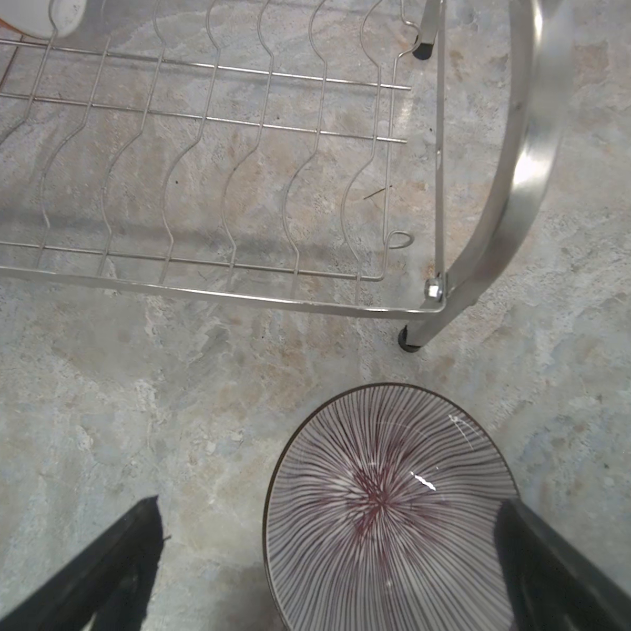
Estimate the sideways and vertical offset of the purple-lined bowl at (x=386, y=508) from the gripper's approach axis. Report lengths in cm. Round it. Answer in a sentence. To center the purple-lined bowl at (x=386, y=508) on the tool axis, the gripper moves 3 cm to the right and 6 cm down.
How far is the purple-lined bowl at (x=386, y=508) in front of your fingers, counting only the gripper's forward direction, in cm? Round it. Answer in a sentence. For the fingertips to be even with the purple-lined bowl at (x=386, y=508), the arm must advance 5 cm.
